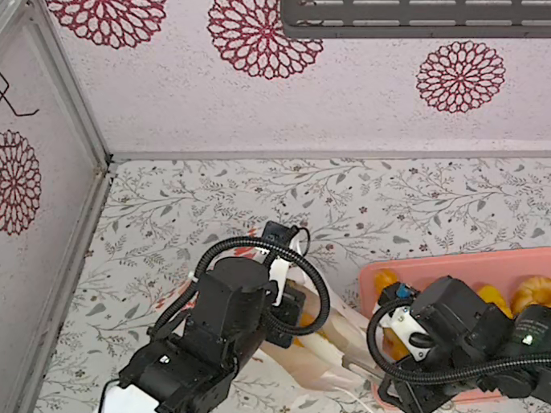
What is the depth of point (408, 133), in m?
1.258
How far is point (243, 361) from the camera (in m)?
0.616
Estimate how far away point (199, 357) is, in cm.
58.8
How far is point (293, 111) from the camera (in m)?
1.203
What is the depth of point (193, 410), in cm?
54.1
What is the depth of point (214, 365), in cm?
58.6
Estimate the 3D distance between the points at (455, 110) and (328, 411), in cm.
64.3
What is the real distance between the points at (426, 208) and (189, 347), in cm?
66.5
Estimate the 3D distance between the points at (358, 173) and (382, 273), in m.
0.273
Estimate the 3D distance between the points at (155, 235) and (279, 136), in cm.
32.7
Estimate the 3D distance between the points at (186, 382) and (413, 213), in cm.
68.0
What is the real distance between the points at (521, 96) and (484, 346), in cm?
73.0
